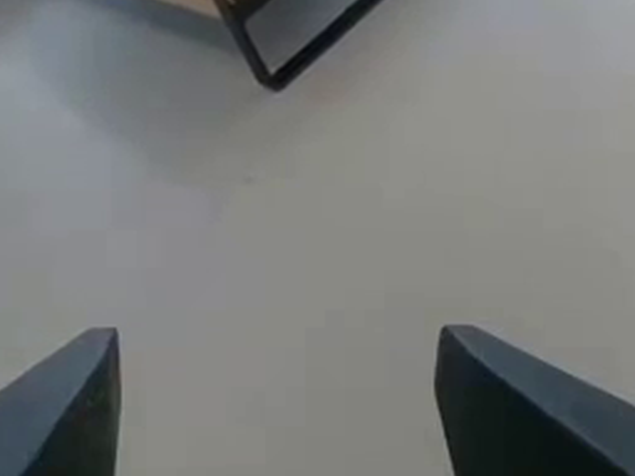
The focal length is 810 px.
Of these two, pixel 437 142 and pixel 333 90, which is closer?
pixel 437 142

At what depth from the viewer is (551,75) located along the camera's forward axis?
10.11 inches

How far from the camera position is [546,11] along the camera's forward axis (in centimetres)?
27.9

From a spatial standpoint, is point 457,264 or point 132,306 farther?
point 132,306

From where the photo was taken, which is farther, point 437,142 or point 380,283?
point 437,142

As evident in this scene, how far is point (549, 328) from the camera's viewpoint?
198 mm

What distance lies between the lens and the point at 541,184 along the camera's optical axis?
0.230 meters

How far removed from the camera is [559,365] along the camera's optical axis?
191mm

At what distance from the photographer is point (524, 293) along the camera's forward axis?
0.682 ft

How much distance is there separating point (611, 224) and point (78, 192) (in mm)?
206

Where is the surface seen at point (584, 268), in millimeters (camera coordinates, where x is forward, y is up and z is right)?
(206, -7, 64)

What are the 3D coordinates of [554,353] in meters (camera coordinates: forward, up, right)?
(0.194, -0.026, 0.053)

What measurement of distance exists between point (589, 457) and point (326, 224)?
181mm

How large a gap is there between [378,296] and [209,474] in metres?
0.065

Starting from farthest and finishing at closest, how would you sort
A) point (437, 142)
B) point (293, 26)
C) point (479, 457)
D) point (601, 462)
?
point (293, 26), point (437, 142), point (479, 457), point (601, 462)

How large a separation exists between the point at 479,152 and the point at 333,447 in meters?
0.099

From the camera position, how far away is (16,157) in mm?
366

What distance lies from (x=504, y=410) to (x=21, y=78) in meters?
0.387

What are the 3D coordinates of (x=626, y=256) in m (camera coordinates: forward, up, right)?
(0.203, -0.004, 0.072)

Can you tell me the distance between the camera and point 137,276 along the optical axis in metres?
0.277

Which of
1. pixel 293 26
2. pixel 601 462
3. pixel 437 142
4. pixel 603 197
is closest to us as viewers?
pixel 601 462

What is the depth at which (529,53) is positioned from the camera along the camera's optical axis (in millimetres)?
269

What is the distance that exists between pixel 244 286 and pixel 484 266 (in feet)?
0.241
